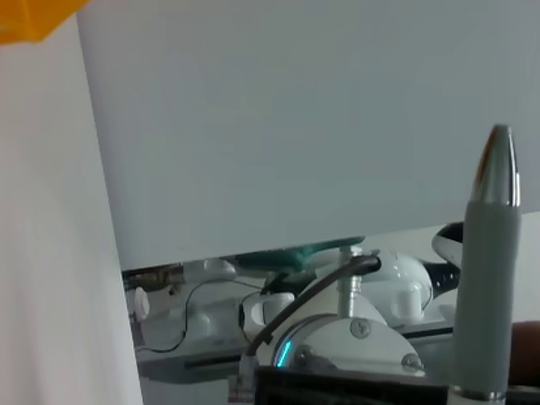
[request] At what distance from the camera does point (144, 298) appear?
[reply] Measured from the camera, point (144, 298) is 2.228 m away.
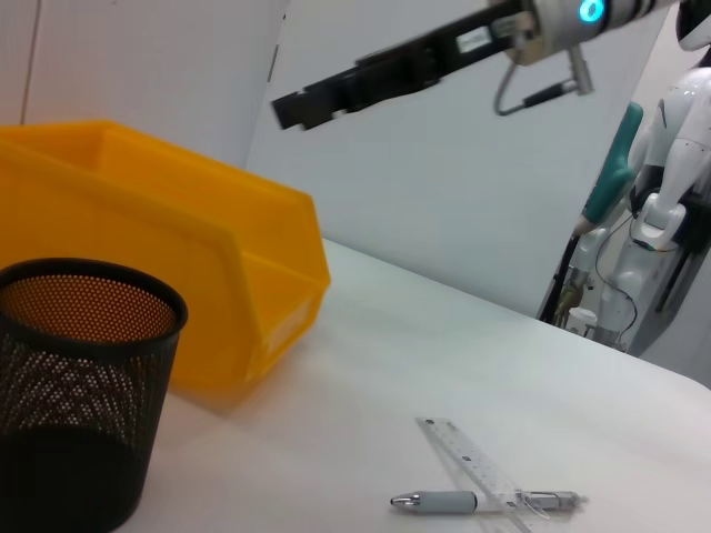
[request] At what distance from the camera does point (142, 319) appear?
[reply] Measured from the camera, point (142, 319) is 0.339 m away.
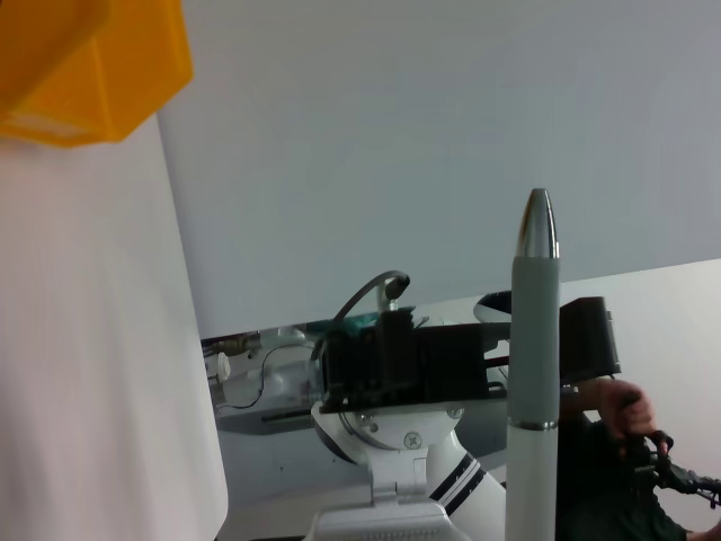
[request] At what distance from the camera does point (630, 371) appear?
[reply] Measured from the camera, point (630, 371) is 2.367 m away.
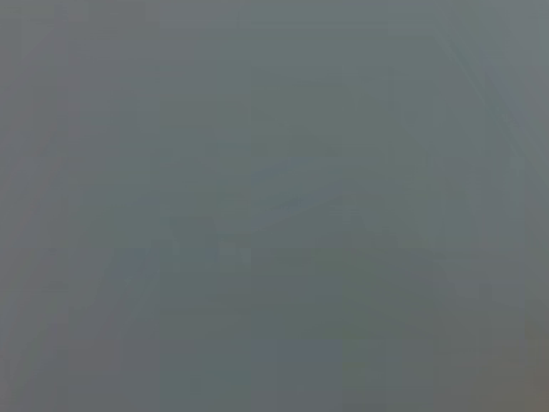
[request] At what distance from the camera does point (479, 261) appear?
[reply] Measured from the camera, point (479, 261) is 0.351 m away.
